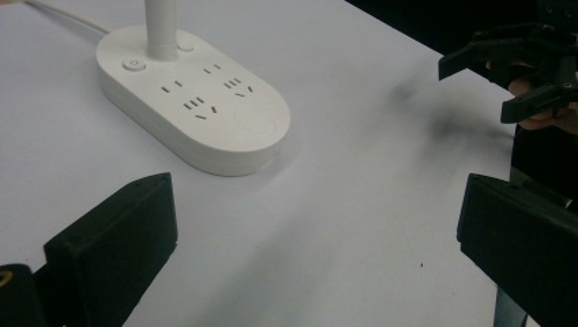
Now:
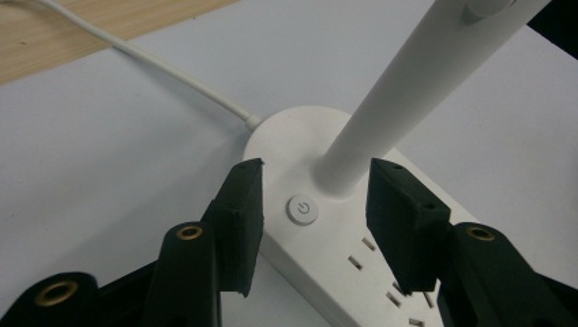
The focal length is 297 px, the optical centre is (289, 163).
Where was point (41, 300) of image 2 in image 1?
on the gripper
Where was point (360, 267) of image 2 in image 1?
[168, 92]
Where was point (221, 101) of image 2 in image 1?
[98, 27]
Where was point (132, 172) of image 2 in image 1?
[26, 61]
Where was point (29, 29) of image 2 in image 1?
out of view
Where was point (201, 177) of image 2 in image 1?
[78, 68]
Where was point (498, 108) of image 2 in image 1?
[332, 54]
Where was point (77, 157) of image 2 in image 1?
out of view
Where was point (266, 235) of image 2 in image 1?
[106, 75]
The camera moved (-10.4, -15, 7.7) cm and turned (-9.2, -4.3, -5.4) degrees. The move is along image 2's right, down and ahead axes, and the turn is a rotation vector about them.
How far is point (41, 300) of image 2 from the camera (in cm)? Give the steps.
In image 1: it moves with the camera, so can't triangulate
Depth by eye ≈ 5.2 cm
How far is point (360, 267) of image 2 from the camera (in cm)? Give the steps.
In image 1: (168, 92)
Lens distortion: small
Corrected for the turn = (168, 92) rotated by (9.2, 4.3, 5.4) degrees = (197, 31)
Parallax in y = 31 − 267 = -236 px
Pixels from centre = 31 − 163 = -132 px
Depth = (focal length × move down − pixels from centre × move ahead) / parallax = (297 × (-15) − (-132) × 7.7) / (-236) = (-4455 − (-1016.4)) / (-236) = -3438.6 / (-236) = 14.6 cm
